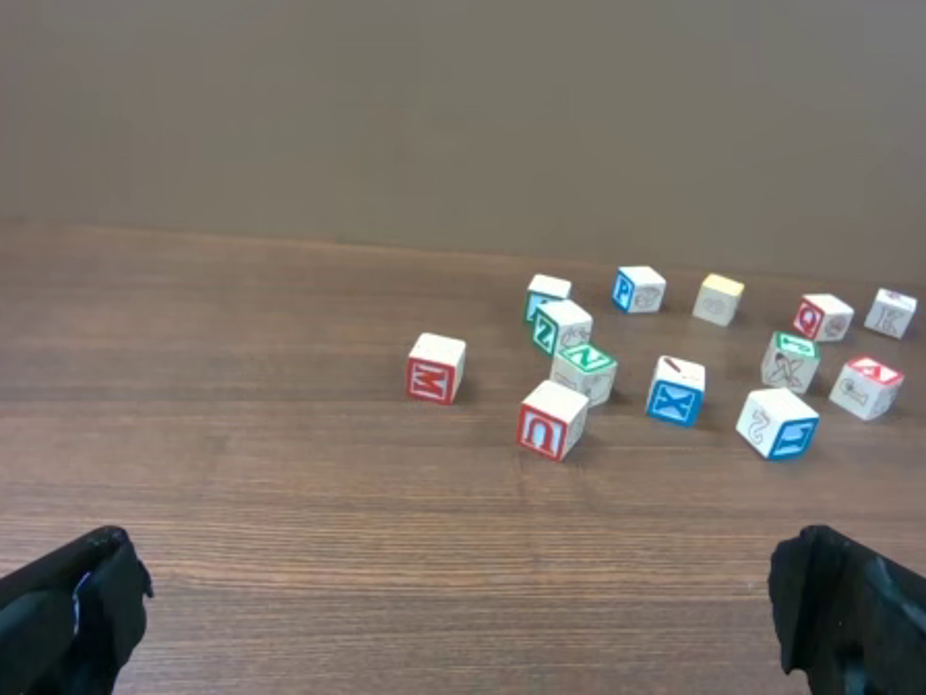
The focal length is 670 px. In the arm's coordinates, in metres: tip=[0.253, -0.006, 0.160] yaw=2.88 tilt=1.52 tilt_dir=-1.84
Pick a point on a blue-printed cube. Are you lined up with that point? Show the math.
Blue-printed cube: at (676, 398)
Going straight down, the gripper lands: below the picture
Offset right in the picture: about 0.151 m
Offset up in the picture: about 0.279 m
Picture right, in the arm's axes = (cos(yaw), sin(yaw)) = (cos(2.88), sin(2.88)) = (-0.966, 0.259)
Picture up, in the arm's axes = (-sin(yaw), cos(yaw)) = (-0.259, -0.966)
Move = offset right * picture right + offset up * picture up = 0.151 * (-0.966, 0.259) + 0.279 * (-0.259, -0.966) = (-0.218, -0.230) m
New position = tip + move = (0.253, -0.006) + (-0.218, -0.230) = (0.035, -0.236) m
Length of the move = sqrt((-0.218)^2 + (-0.230)^2) = 0.317 m
Lined up (within 0.02 m)? 0.317 >= 0.02, so no
